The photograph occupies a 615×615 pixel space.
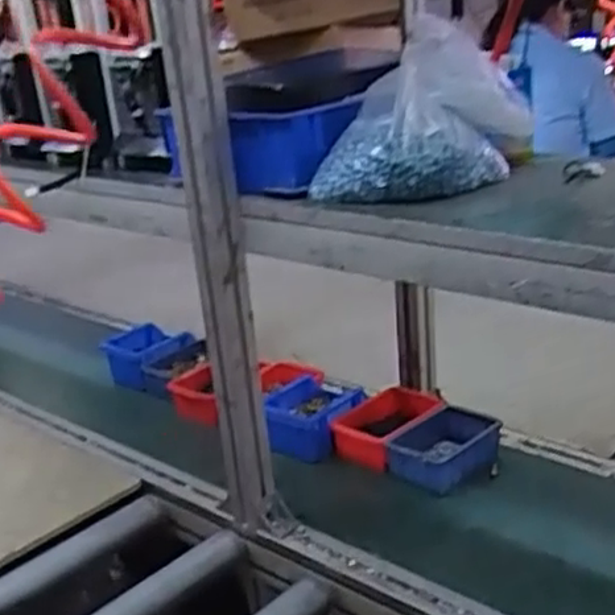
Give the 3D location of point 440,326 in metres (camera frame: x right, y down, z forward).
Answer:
(0.252, 0.037, 1.651)

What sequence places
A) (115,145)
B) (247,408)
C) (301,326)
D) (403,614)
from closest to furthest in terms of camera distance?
(403,614) < (247,408) < (115,145) < (301,326)

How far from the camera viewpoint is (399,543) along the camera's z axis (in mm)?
992

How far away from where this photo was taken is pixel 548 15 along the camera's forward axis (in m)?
2.293

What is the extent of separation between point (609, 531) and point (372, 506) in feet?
0.927

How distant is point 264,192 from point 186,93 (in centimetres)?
12.6

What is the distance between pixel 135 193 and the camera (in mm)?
1069

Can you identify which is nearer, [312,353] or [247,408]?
[247,408]

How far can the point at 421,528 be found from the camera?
3.300 ft

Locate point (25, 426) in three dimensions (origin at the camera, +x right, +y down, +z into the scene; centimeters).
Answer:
(-43.9, 18.6, 134.5)

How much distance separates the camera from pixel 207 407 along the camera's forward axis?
4.232 ft

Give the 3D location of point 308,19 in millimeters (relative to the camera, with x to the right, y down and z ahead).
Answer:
(1, -298, 934)

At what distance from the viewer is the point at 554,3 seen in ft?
7.490

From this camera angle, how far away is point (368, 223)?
0.829 m

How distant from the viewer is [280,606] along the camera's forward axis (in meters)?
0.944

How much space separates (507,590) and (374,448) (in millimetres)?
286

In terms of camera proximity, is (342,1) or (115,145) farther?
(115,145)

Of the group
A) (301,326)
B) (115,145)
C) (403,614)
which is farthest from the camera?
(301,326)

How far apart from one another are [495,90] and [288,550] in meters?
0.555

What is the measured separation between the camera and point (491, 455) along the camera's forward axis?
3.659 feet

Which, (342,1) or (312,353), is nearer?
(342,1)

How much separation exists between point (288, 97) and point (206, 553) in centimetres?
53.8

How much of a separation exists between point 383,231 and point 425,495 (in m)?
0.406
